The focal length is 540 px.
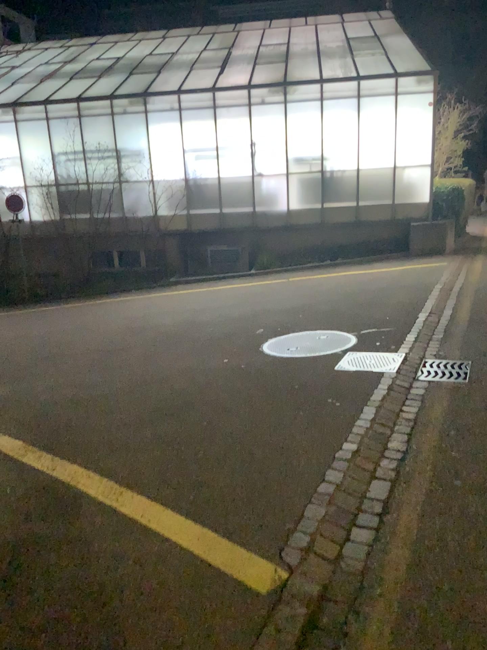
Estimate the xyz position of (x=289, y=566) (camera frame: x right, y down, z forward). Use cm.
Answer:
(19, 101, 221)

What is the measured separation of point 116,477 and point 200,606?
120 centimetres

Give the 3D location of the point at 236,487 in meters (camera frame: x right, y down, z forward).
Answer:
(-0.03, 0.88, 2.82)

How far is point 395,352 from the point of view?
16.0 feet

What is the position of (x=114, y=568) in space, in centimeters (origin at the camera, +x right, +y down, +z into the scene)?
(-53, 104, 225)

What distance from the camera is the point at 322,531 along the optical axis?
8.01ft

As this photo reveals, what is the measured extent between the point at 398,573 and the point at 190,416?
6.63 feet

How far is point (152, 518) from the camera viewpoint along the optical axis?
2611 millimetres

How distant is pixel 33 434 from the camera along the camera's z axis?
3.87m

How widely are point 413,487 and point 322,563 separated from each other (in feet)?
2.54

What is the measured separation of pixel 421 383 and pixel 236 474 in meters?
1.91

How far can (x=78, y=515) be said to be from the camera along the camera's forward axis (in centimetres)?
269

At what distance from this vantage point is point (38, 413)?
170 inches

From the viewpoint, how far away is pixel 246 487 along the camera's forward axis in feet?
9.23

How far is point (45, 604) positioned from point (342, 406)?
2.30 meters

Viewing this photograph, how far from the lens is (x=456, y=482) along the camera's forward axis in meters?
2.77

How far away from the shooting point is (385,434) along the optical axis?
3.35m
